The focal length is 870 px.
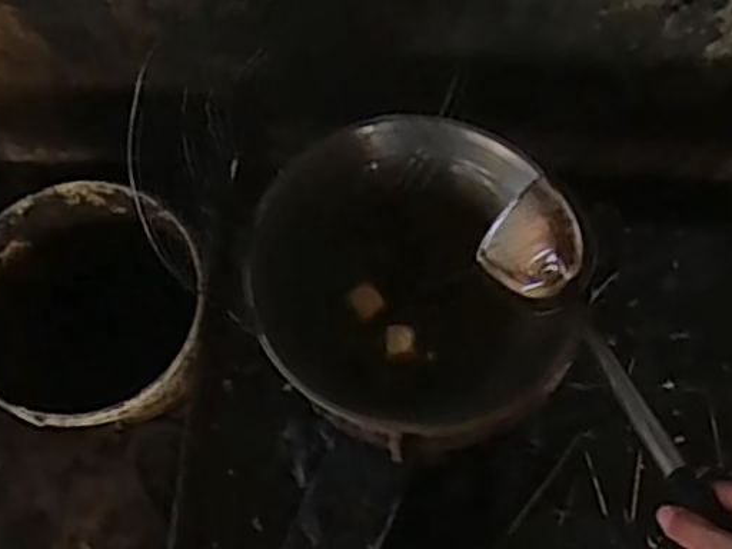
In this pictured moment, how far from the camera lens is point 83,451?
1453 mm

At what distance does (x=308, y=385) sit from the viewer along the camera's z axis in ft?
2.387

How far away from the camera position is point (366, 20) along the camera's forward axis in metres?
1.122

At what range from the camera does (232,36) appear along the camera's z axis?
115.9 centimetres

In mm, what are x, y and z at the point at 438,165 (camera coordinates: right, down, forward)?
(63, -96, 758)

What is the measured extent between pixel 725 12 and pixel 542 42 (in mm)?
214

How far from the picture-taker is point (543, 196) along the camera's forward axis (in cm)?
76.2

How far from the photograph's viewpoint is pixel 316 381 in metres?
0.733

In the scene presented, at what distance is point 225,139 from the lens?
1.243 m

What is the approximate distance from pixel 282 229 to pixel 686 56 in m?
0.641

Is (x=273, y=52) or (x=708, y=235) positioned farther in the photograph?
(x=273, y=52)

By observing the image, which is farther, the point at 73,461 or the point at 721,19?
the point at 73,461

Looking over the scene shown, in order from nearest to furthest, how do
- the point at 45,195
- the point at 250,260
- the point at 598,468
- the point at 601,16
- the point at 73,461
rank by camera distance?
the point at 250,260 → the point at 598,468 → the point at 601,16 → the point at 45,195 → the point at 73,461

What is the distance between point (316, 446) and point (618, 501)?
12.26 inches

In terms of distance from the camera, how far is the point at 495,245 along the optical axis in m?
0.788

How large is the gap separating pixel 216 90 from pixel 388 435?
0.650m

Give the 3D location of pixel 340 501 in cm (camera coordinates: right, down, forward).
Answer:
(-2.3, 21.3, 81.4)

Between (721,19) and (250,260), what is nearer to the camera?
(250,260)

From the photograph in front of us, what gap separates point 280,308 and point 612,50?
1.964ft

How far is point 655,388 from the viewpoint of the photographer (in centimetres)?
92.7

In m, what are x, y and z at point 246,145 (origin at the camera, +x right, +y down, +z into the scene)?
(-0.173, -0.187, 1.255)

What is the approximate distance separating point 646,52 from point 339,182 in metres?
0.519

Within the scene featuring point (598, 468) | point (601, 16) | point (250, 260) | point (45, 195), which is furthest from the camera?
point (45, 195)
